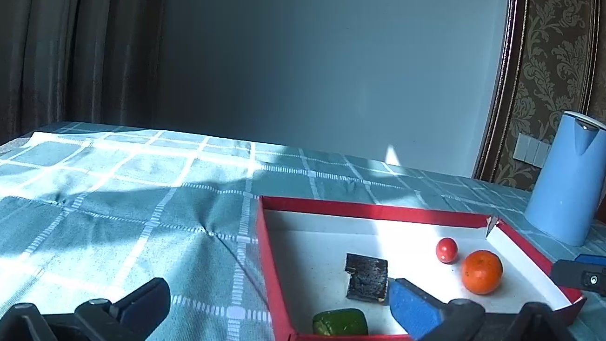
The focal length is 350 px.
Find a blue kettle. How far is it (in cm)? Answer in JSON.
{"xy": [569, 182], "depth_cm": 45.5}
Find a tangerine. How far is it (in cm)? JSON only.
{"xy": [482, 272], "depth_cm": 28.4}
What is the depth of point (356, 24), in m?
1.043
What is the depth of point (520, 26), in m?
0.814
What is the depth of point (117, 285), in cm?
22.5
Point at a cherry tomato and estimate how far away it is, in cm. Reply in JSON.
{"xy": [447, 250], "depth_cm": 32.8}
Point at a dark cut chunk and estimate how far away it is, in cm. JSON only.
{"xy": [366, 277], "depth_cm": 24.4}
